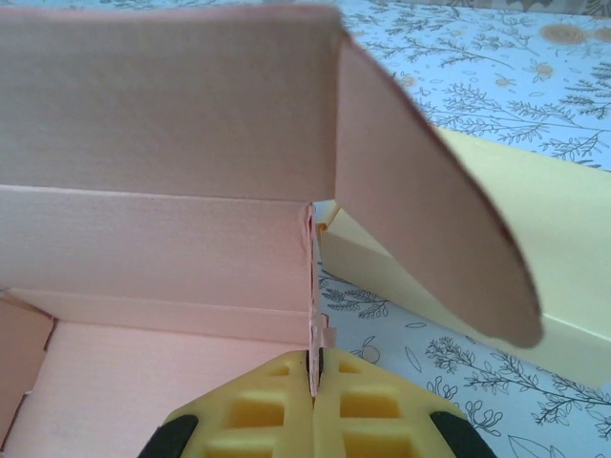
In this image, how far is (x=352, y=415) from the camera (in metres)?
0.071

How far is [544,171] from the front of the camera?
20.3 cm

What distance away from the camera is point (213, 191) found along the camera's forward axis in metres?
0.078

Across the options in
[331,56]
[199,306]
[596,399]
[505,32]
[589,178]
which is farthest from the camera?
[505,32]

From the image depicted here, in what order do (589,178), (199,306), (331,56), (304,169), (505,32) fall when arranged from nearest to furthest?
(331,56)
(304,169)
(199,306)
(589,178)
(505,32)

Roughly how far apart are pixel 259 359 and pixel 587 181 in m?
0.194

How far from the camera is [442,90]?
1.045 feet

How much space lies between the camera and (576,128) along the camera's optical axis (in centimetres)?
27.8

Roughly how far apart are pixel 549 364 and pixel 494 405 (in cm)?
3.3

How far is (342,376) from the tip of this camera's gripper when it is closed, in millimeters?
19

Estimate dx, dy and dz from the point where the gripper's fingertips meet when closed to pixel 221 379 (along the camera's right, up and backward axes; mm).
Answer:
(-42, -36, -83)

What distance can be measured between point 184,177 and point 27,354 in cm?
16.1

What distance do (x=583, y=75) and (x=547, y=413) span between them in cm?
28.7

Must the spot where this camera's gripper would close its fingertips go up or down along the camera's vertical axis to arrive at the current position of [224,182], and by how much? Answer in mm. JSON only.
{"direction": "up", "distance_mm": 45}

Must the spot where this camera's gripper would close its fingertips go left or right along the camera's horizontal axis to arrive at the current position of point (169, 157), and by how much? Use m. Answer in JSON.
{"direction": "left", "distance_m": 0.027}

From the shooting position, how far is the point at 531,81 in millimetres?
315

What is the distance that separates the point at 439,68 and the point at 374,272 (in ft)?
0.774

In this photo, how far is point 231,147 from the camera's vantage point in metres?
0.066

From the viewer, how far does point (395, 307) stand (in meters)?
0.209

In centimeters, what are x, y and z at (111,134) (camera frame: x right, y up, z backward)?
(-3.5, 1.7, -6.6)

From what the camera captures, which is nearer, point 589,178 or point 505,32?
point 589,178

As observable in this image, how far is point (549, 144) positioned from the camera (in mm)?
271

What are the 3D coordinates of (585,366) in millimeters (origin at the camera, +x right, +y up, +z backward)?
(124, -62, -165)

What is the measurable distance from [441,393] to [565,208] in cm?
11.3

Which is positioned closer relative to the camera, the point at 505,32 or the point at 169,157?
the point at 169,157

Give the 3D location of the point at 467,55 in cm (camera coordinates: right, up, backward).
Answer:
(14.8, 16.1, -34.5)

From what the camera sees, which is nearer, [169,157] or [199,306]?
[169,157]
